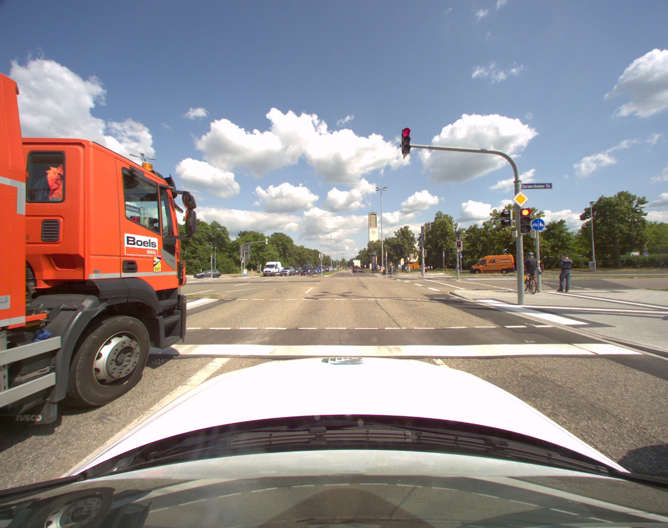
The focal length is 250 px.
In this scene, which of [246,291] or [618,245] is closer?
[246,291]

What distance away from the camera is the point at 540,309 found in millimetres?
7570

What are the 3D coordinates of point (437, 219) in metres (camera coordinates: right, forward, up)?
(22.17, 56.22, 9.66)

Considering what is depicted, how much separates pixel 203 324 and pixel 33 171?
4.41 m

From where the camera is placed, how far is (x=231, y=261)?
6158cm

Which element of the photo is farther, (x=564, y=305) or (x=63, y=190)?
(x=564, y=305)

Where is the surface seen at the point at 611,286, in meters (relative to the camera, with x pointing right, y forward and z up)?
(14.55, 13.34, -1.25)

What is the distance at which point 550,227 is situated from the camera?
126ft

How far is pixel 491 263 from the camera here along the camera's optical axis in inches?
1257

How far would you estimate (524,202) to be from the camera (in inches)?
332

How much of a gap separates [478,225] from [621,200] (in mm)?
27077

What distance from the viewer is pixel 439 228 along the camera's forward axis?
2134 inches

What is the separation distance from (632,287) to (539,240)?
22892mm

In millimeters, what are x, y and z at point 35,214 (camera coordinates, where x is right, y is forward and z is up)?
(-2513, 2069, 395)

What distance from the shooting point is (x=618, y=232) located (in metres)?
30.0

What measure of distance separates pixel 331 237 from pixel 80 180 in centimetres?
5584

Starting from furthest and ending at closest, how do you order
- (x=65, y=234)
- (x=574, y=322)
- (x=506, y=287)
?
1. (x=506, y=287)
2. (x=574, y=322)
3. (x=65, y=234)

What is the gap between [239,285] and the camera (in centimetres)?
1956

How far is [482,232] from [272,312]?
51.3 metres

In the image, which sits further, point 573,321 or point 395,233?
point 395,233

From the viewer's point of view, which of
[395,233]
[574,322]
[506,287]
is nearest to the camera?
[574,322]

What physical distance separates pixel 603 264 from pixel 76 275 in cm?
5492

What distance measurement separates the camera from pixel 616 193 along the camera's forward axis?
1223 inches
